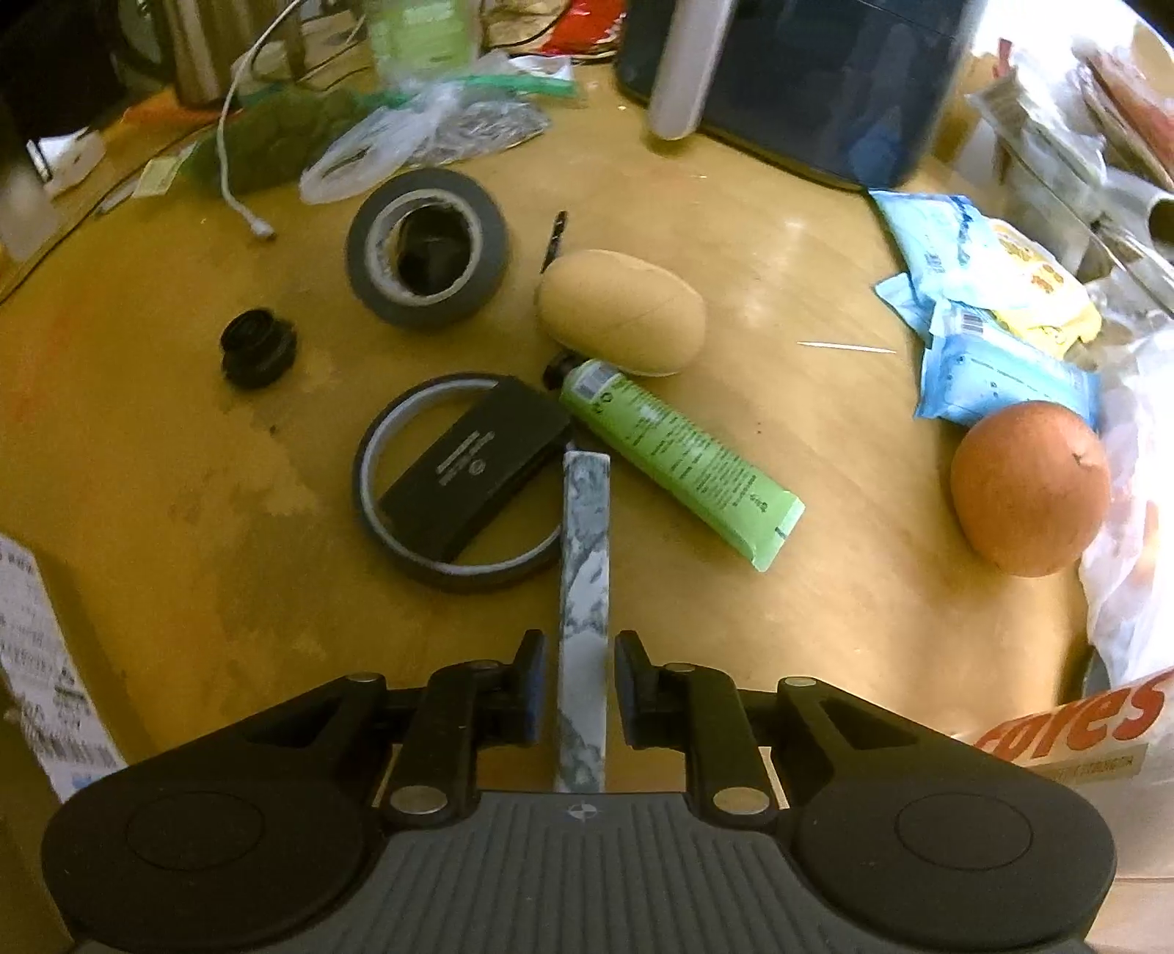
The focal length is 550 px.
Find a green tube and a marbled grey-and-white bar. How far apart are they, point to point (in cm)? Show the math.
Green tube: at (731, 494), depth ≈ 19.3 cm
Marbled grey-and-white bar: at (585, 643), depth ≈ 13.8 cm
Gap across the image ≈ 6.6 cm
Depth gap = 19.3 - 13.8 = 5.5 cm
Distance = √(gap across the image² + depth gap²) = √(6.6² + 5.5²) = 8.6 cm
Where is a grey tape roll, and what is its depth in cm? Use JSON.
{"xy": [430, 240], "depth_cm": 21.7}
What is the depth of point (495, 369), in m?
0.229
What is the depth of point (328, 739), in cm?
6.7
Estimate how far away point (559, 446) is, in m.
0.195
